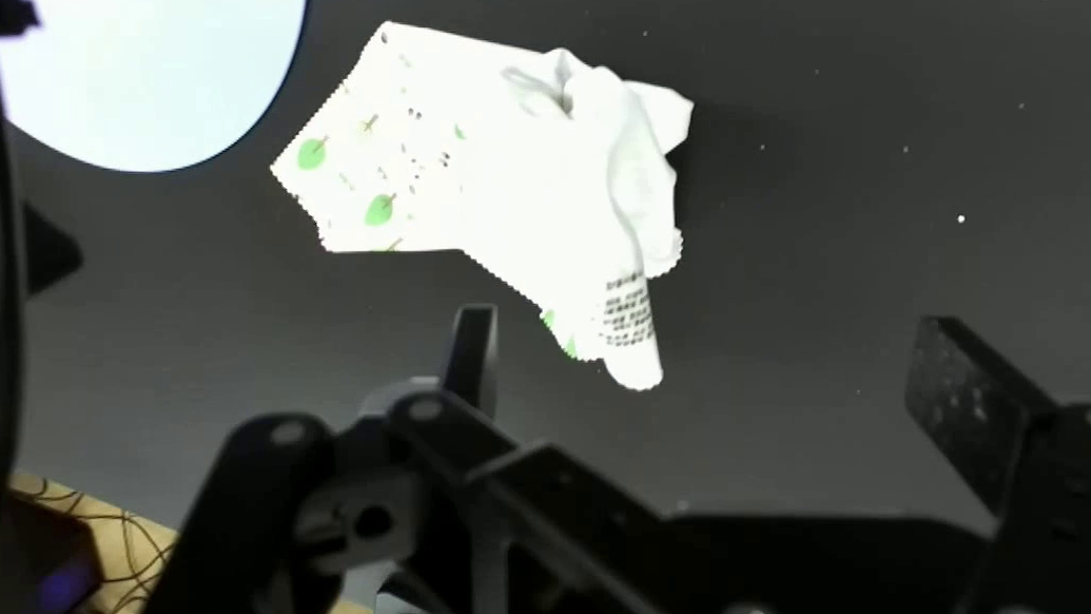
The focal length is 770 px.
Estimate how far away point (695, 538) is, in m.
0.08
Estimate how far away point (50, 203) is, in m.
0.41
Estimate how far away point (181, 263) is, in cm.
40.2
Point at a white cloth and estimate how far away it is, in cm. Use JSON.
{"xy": [429, 169], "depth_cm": 31.7}
